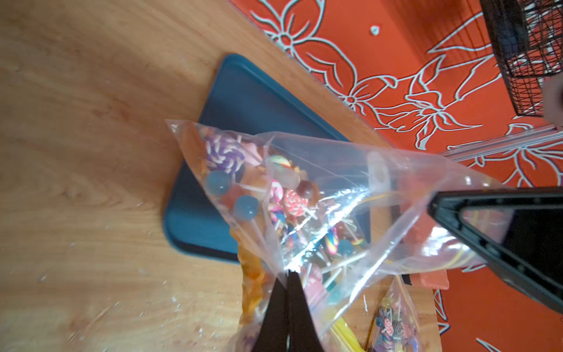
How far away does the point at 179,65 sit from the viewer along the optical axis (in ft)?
0.818

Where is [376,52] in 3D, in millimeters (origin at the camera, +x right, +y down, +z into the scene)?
(196, -235, 419)

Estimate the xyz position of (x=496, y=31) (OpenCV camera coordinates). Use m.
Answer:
(0.260, -0.160, 0.241)

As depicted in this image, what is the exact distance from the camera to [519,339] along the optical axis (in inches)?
19.69

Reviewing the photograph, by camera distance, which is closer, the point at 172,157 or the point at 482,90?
the point at 172,157

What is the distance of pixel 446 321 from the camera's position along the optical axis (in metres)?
0.605

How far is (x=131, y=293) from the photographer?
174mm

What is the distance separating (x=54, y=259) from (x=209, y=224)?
11.7 centimetres

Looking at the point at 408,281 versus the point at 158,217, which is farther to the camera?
the point at 408,281

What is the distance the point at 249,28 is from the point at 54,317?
40.5 centimetres

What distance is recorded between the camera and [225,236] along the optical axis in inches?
9.23

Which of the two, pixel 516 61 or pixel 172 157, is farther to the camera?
pixel 516 61

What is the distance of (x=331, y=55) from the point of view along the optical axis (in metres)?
0.433

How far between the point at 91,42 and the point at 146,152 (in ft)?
0.374

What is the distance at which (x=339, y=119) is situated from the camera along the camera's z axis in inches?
18.55

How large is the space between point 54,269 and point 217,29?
0.320 meters

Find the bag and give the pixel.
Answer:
(350, 170)

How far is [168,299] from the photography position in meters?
0.189
